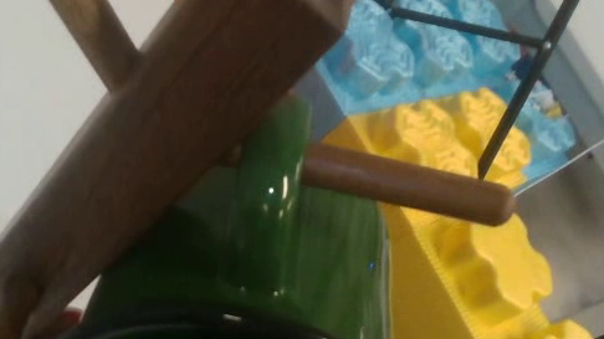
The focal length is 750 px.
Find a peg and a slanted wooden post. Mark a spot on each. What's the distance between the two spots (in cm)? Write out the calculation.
Peg: at (413, 184), depth ≈ 16.0 cm
Slanted wooden post: at (169, 132), depth ≈ 15.1 cm
Gap across the image ≈ 5.1 cm
Depth gap = 16.0 − 15.1 = 0.9 cm
Total distance = √(gap across the image² + depth gap²) = √(5.1² + 0.9²) = 5.2 cm
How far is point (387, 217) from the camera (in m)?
0.94
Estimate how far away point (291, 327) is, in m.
0.16
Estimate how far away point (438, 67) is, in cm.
108.5
